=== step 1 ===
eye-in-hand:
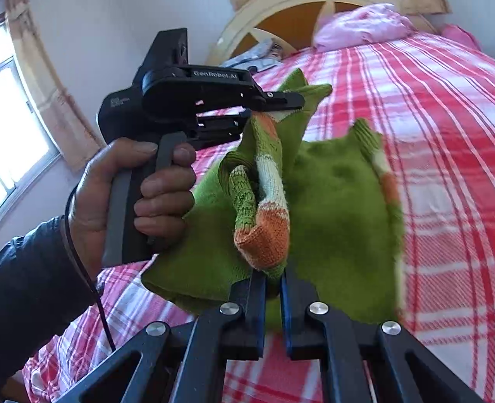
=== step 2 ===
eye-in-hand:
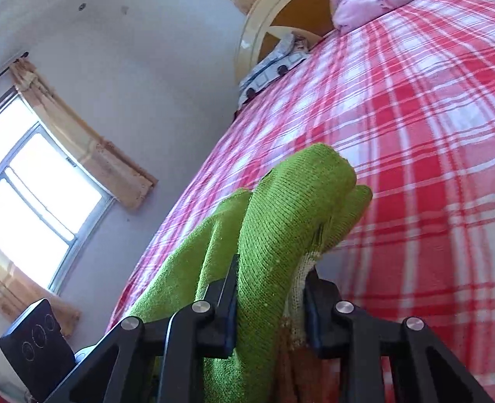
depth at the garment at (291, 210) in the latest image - 10 cm.
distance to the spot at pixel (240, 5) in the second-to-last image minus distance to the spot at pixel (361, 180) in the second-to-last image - 114 cm.
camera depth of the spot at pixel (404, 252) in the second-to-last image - 15 cm.
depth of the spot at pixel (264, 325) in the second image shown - 8 cm.
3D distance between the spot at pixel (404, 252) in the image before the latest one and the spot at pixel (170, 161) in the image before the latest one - 19 cm.
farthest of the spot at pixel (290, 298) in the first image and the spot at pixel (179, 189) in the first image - The spot at pixel (179, 189) in the first image.
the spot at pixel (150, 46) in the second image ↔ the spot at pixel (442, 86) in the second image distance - 245 cm.
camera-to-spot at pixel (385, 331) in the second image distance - 6 cm.
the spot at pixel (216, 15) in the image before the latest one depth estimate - 148 cm.
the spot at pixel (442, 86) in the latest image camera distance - 20 cm.
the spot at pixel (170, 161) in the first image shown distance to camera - 16 cm.
